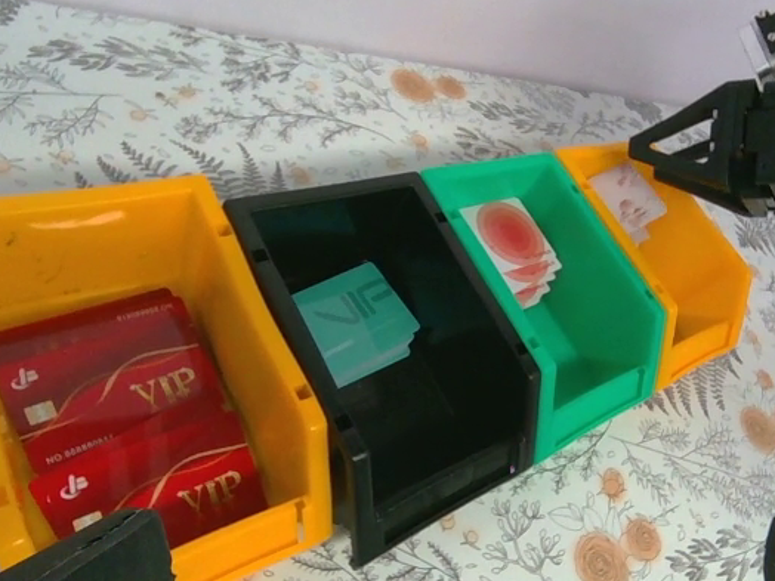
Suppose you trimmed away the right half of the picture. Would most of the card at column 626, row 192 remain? no
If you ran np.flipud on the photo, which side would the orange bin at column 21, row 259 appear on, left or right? left
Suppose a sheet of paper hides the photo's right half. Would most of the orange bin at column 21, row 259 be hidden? no
